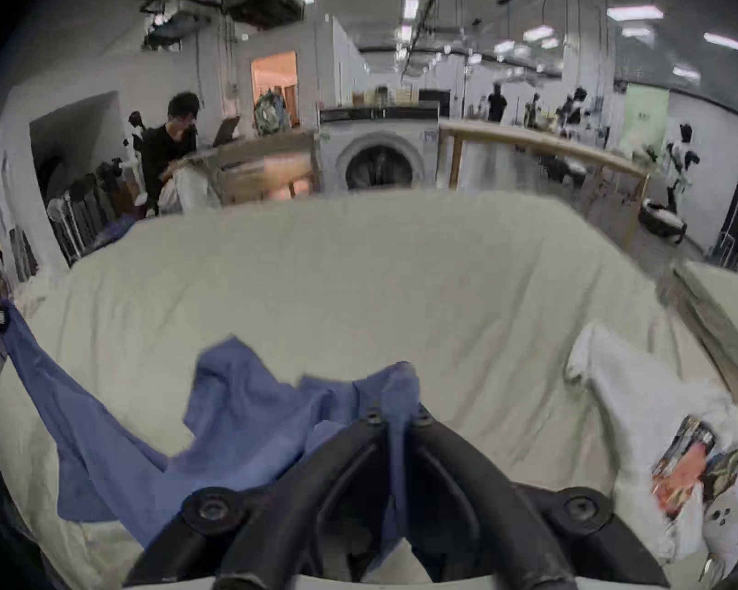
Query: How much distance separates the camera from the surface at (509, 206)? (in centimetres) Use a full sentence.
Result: The camera's distance to the surface at (509, 206) comes out to 64.3 cm.
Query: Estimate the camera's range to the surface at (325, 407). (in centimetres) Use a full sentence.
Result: The distance from the camera to the surface at (325, 407) is 26.1 cm.
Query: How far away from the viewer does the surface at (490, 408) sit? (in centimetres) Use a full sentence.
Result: The depth of the surface at (490, 408) is 24.6 cm.
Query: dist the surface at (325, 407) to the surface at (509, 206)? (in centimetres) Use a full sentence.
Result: The real-world distance between the surface at (325, 407) and the surface at (509, 206) is approximately 69.8 cm.
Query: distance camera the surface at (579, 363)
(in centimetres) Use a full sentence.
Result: Seen from the camera, the surface at (579, 363) lies at a depth of 24.1 cm.
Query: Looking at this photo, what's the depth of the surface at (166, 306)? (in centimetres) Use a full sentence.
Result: The camera sees the surface at (166, 306) at a depth of 41.4 cm.
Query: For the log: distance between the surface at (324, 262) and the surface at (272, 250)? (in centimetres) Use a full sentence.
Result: The straight-line distance between the surface at (324, 262) and the surface at (272, 250) is 13.7 cm.
